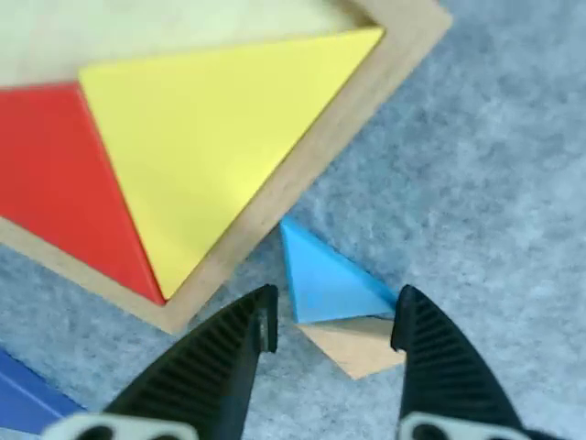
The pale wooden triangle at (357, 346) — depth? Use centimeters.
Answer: 13.5 centimeters.
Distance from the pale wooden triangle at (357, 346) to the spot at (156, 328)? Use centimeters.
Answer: 7.3 centimeters.
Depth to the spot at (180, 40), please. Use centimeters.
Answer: 10.0 centimeters.
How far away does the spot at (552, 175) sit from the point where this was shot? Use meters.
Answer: 0.114 meters.
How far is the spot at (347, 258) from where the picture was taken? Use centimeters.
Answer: 13.0 centimeters.
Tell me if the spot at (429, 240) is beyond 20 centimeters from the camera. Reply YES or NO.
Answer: NO.
